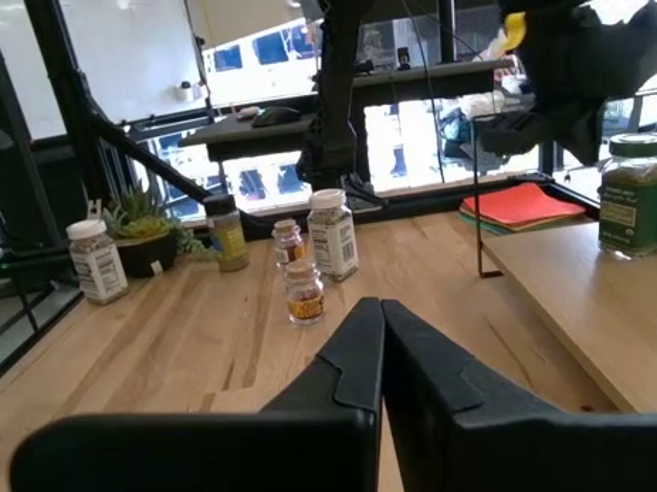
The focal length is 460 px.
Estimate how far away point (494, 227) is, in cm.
65.1
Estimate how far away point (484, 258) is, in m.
0.571
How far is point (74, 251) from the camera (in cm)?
58.6
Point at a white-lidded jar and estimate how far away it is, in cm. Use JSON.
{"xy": [94, 250], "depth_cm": 58.4}
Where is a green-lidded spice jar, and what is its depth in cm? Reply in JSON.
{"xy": [223, 216], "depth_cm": 64.2}
